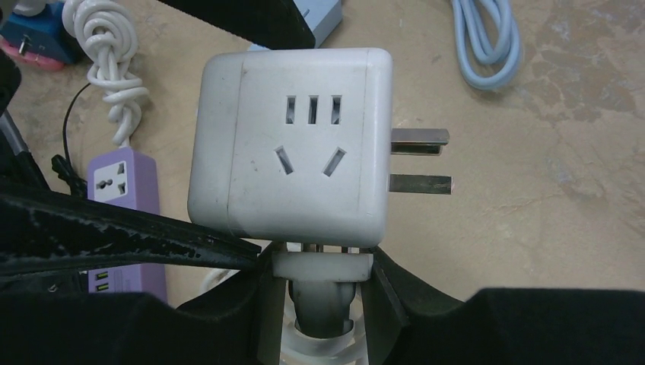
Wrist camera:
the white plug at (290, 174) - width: 54 mm
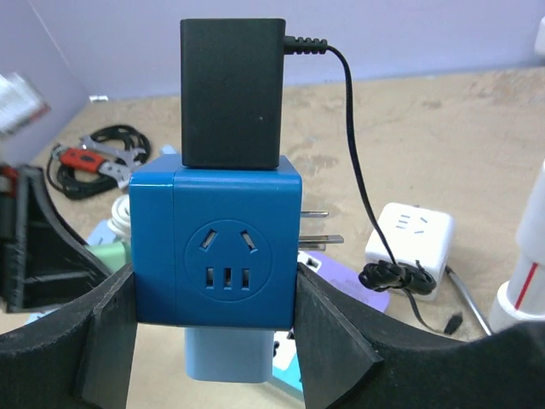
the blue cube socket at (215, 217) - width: 56 mm
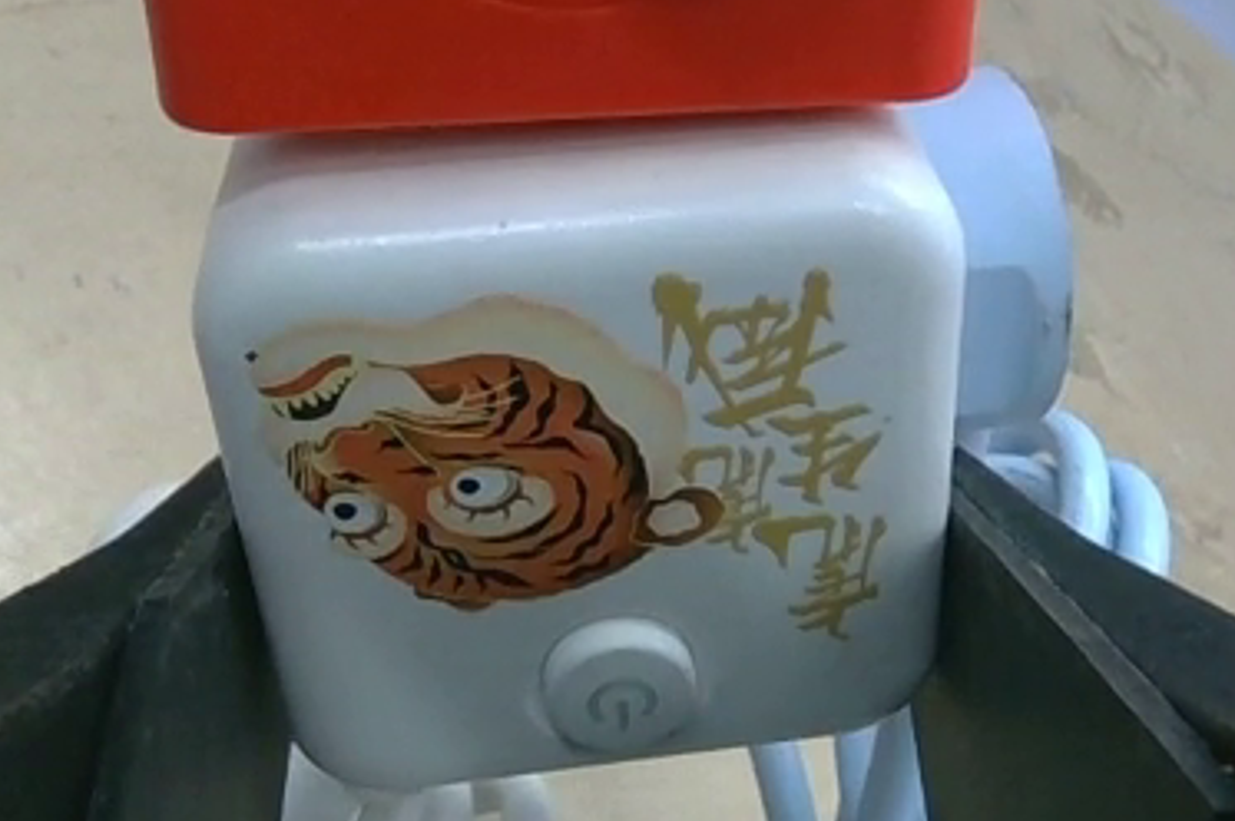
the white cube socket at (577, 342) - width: 51 mm
